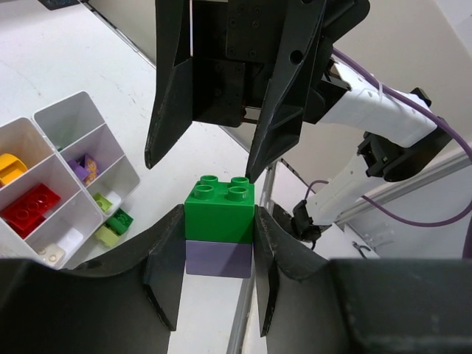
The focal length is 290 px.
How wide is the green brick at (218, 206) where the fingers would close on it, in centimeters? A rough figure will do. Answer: 3
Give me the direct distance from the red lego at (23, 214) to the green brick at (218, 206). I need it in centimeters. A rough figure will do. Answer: 34
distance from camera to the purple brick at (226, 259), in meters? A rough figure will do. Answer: 0.14
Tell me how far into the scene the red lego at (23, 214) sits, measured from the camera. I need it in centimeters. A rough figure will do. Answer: 36
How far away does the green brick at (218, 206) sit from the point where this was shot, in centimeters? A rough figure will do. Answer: 13
